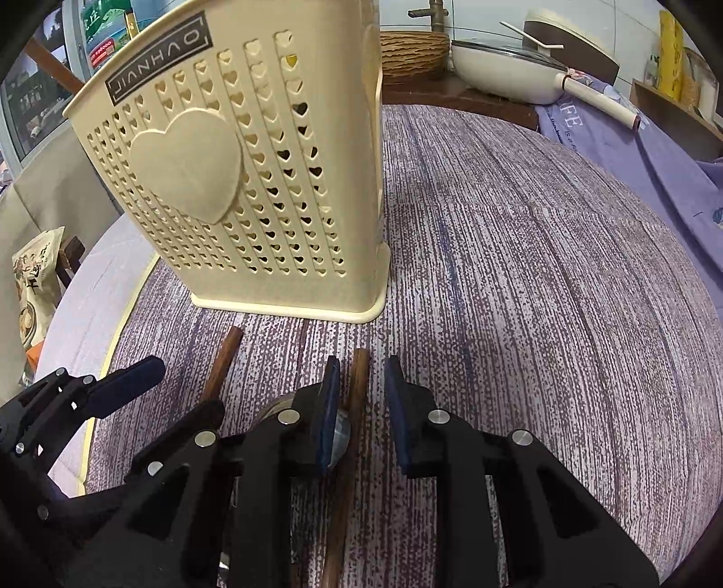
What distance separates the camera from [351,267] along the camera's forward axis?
0.386ft

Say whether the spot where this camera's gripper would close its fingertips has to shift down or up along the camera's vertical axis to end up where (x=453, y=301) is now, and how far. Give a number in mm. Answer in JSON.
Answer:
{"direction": "up", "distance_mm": 31}

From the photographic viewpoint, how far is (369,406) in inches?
4.71

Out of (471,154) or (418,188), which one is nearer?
(418,188)

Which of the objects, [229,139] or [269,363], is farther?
[269,363]

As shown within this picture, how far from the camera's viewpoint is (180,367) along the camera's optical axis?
0.140 m

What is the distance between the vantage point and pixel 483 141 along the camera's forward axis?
0.918 ft

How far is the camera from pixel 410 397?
87mm

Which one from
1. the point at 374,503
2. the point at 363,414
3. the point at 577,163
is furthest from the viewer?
the point at 577,163

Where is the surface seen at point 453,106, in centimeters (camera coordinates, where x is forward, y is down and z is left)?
(45.2, -37.7, -18.8)

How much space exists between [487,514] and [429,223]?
0.180m

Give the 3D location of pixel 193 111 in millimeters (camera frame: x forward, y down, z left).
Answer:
(61, -56, 52)

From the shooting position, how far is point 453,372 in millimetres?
124

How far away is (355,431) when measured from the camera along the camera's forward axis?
11.2cm

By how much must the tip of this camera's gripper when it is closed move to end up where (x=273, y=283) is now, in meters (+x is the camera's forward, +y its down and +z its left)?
(0.007, -0.040, 0.045)

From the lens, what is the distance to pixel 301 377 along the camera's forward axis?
0.132 metres

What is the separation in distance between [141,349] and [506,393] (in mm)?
229

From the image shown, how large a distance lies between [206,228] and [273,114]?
2.56 inches

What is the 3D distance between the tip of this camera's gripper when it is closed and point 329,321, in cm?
3.5

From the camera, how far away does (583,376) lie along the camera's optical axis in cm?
10.9

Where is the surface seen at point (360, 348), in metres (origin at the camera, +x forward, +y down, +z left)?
(0.136, 0.028, 0.000)

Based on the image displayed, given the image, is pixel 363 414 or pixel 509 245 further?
pixel 509 245

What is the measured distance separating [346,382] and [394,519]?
6.9 cm

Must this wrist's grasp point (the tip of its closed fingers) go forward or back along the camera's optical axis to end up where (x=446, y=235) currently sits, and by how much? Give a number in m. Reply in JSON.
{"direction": "forward", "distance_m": 0.053}

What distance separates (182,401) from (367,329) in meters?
0.115

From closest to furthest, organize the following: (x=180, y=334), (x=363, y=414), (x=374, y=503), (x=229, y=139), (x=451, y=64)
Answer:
(x=229, y=139)
(x=374, y=503)
(x=363, y=414)
(x=180, y=334)
(x=451, y=64)
